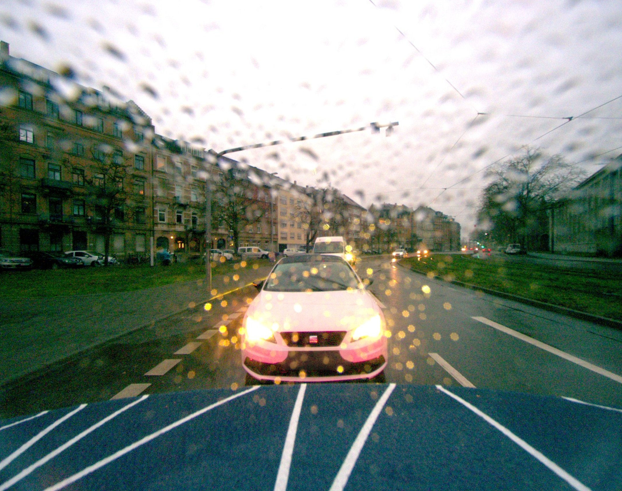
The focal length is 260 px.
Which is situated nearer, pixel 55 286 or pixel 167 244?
pixel 55 286

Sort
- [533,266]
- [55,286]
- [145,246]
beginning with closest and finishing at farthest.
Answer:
[55,286] → [533,266] → [145,246]

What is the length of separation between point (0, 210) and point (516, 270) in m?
42.8

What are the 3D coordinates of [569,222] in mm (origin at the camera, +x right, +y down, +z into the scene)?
(54379, -4702, 56982)

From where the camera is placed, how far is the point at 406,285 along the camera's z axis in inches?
458

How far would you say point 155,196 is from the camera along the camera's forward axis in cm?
3609

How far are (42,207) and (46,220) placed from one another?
1432 mm

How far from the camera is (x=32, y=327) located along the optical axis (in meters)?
5.48

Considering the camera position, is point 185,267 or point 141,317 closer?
point 141,317

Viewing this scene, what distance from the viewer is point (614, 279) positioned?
11.9m

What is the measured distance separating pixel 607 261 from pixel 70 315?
3346cm

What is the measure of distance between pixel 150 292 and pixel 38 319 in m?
3.83

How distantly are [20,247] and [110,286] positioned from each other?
23912 millimetres

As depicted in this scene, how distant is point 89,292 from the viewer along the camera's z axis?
32.2 ft

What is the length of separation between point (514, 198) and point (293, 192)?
41.8 metres

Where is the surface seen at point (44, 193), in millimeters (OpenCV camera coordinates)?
(-27077, -5252, 26235)

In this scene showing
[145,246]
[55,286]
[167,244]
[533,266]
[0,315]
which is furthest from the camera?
[167,244]

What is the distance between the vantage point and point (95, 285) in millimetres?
11543

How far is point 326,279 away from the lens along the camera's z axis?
477 centimetres

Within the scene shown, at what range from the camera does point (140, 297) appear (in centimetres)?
882

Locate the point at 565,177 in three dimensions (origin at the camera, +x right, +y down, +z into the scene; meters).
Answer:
(38.55, -10.36, 41.28)

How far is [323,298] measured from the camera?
3.74m

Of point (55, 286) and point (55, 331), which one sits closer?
point (55, 331)
